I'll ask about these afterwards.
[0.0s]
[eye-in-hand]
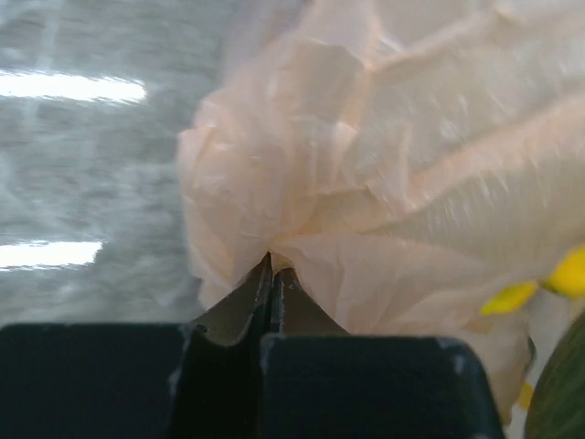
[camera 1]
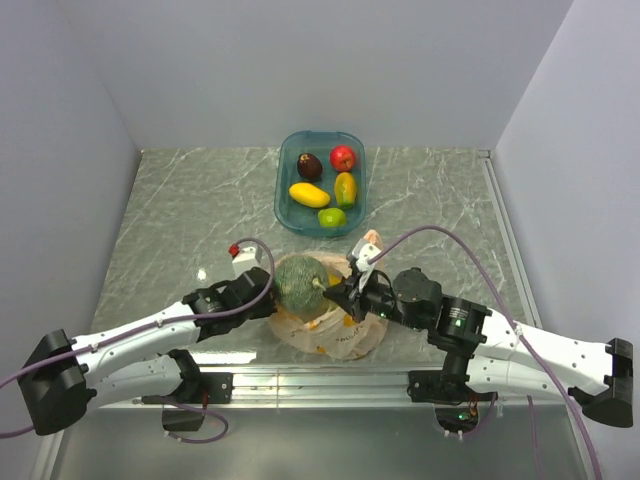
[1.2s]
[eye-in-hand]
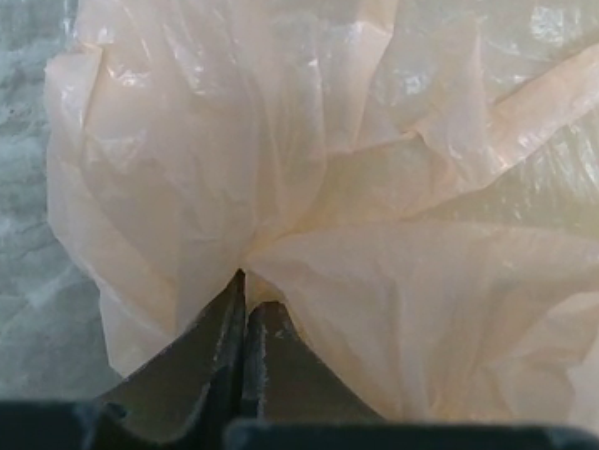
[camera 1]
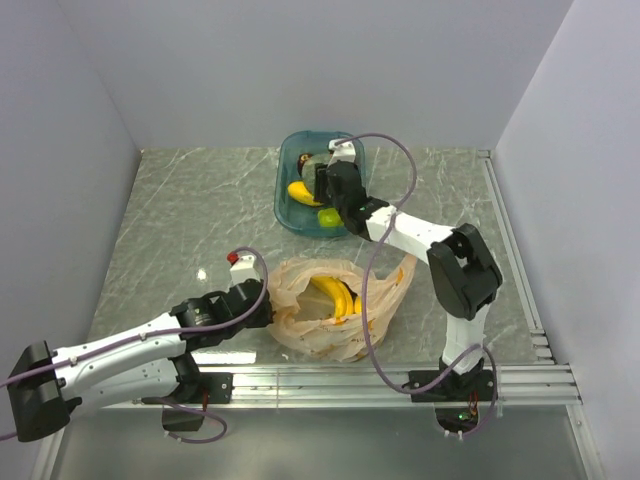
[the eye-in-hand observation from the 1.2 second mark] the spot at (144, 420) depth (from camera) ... 3 inches.
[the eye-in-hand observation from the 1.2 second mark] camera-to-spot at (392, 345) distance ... 7 inches.
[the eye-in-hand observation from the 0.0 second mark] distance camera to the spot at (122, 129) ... 7 inches.
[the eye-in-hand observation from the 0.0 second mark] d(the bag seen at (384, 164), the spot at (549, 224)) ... 5 inches.
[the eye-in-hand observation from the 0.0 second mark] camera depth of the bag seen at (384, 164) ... 8 inches.
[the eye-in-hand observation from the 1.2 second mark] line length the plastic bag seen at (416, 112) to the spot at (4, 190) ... 5 inches.
